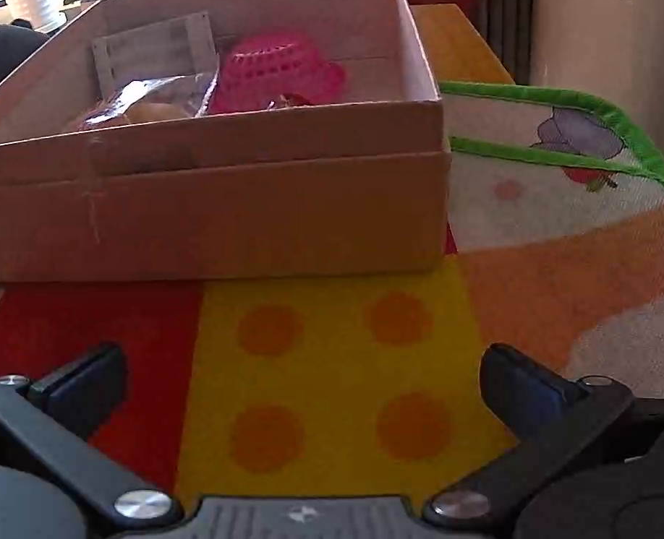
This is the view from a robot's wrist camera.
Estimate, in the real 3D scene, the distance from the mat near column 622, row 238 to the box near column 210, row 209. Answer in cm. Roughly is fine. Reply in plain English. Straight-line distance, the mat near column 622, row 238 to the box near column 210, row 209: 15 centimetres.
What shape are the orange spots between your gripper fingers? Round, like circles
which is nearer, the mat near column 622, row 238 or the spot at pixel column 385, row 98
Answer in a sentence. Of the mat near column 622, row 238 and the spot at pixel column 385, row 98, the one in front from the camera's view is the mat near column 622, row 238.
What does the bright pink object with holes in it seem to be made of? It seems to be made of plastic.
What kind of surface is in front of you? A colourful patterned mat or cloth
